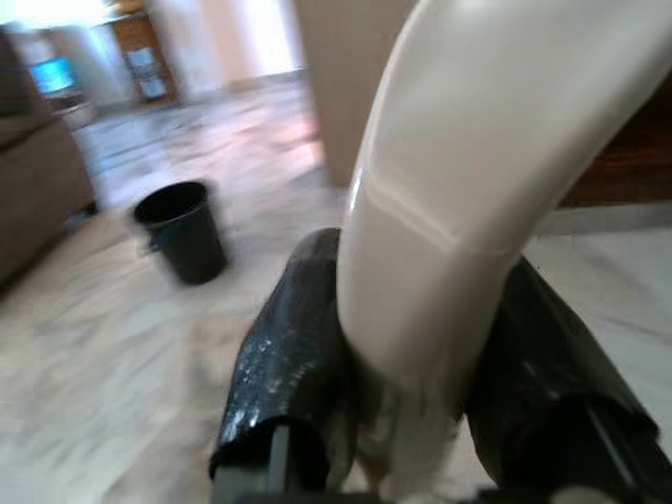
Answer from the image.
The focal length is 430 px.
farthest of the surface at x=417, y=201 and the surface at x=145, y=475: the surface at x=145, y=475
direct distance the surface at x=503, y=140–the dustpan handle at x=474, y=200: 1.3 cm
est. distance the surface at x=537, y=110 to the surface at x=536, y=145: 0.6 cm
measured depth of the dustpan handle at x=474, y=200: 8.7 cm
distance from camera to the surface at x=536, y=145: 8.0 cm
